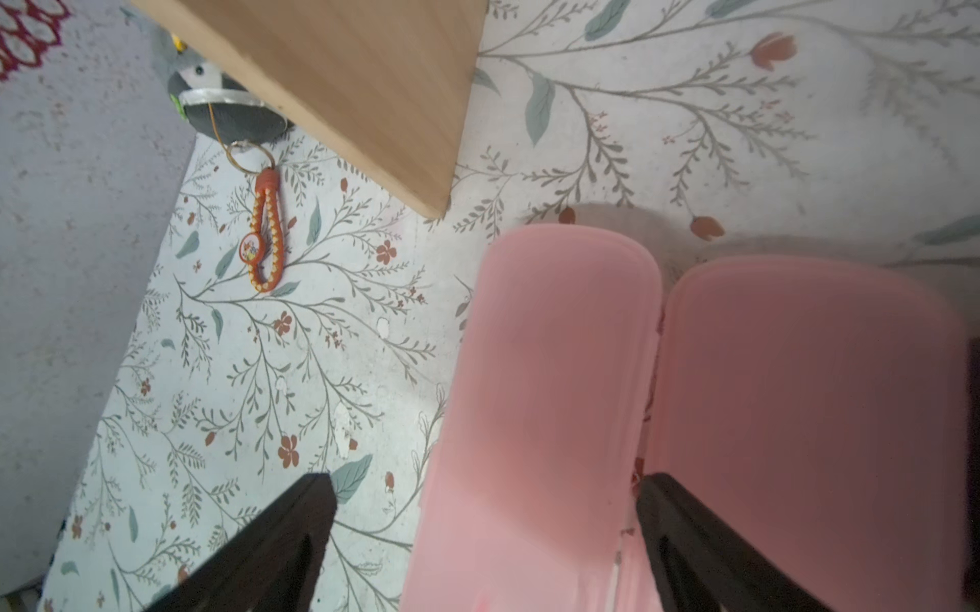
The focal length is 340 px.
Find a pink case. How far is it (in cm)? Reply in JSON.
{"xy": [525, 498], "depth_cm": 14.7}
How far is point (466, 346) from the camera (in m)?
0.17
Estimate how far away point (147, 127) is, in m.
0.37
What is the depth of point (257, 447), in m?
0.22
